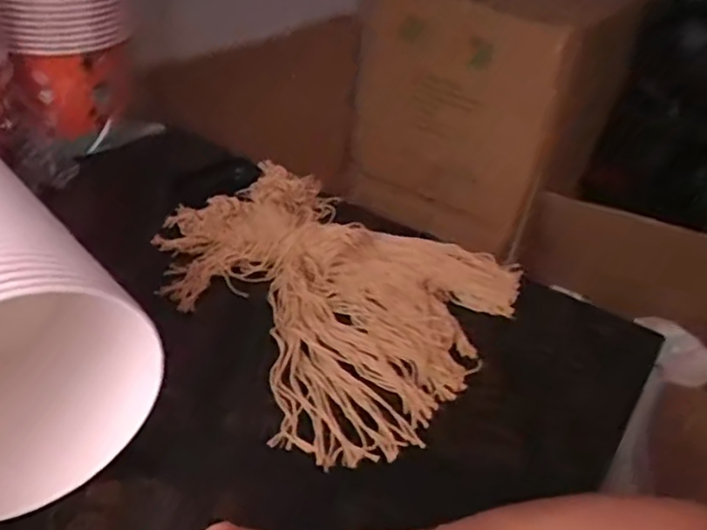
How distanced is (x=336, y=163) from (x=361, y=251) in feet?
3.637

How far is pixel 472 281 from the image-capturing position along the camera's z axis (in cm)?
63.8

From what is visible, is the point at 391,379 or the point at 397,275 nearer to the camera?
the point at 391,379

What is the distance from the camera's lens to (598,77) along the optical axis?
0.726 metres

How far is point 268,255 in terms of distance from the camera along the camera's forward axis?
0.637 metres

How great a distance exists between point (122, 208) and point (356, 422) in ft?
1.447

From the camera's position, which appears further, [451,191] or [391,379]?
[451,191]

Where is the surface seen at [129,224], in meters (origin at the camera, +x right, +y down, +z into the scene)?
(-0.273, -0.049, 0.779)

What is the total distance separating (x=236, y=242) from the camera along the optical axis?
0.648 m

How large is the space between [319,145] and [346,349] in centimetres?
118.6

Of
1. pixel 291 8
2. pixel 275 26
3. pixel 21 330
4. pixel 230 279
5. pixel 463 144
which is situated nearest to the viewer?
pixel 21 330

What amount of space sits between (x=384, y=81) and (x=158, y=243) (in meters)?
0.826

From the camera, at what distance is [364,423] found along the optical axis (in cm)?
49.1

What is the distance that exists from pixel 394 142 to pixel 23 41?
976 millimetres

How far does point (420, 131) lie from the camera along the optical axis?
4.836ft

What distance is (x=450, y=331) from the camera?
0.565 m

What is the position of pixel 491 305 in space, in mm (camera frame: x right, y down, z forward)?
(133, 39, 622)

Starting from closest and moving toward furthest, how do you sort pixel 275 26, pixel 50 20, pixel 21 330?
pixel 21 330, pixel 50 20, pixel 275 26

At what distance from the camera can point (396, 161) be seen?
5.275ft

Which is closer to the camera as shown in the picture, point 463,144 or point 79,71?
point 79,71

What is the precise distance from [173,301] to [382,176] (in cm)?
114.0

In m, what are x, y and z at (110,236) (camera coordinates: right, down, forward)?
(-0.296, -0.034, 0.777)

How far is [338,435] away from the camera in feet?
1.575
